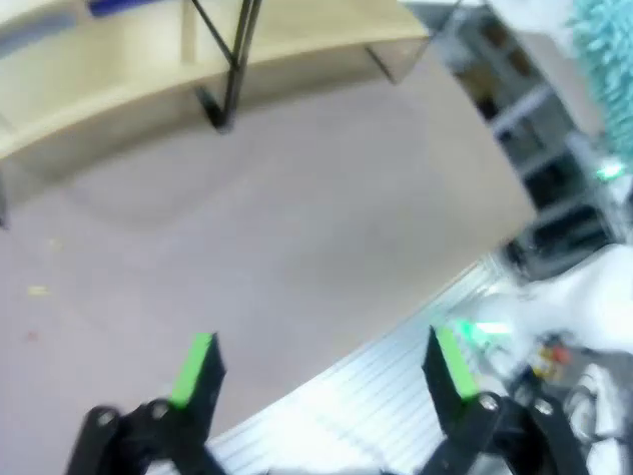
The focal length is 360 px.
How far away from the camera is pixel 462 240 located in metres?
0.69

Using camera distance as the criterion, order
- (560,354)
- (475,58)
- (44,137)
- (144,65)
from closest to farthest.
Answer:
(44,137), (144,65), (560,354), (475,58)

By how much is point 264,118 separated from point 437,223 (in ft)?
1.25

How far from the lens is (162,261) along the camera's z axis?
0.50 metres

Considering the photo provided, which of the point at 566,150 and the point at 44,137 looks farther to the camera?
the point at 566,150

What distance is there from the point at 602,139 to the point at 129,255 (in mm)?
2049

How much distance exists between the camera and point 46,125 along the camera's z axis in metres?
0.34

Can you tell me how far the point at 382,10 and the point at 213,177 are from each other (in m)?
0.45

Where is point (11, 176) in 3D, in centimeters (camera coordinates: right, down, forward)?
(-50.5, -10.2, 44.3)

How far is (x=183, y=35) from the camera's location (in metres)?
0.44

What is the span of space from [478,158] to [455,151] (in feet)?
0.24

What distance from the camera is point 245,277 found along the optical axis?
1.746ft

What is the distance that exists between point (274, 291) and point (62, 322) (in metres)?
0.33

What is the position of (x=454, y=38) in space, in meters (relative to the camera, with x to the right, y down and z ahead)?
(1.036, -1.501, 2.323)

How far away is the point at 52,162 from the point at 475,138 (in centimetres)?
88.6

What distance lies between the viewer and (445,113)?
790 mm

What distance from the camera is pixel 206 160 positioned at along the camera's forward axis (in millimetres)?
566

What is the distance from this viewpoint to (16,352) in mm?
376

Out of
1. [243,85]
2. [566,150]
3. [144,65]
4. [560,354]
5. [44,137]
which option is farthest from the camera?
[566,150]

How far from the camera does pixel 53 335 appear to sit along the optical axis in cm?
40.8

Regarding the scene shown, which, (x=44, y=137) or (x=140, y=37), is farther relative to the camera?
(x=140, y=37)

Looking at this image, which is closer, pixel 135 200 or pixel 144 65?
pixel 144 65

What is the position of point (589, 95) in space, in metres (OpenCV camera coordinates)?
(1.514, -0.793, 1.501)
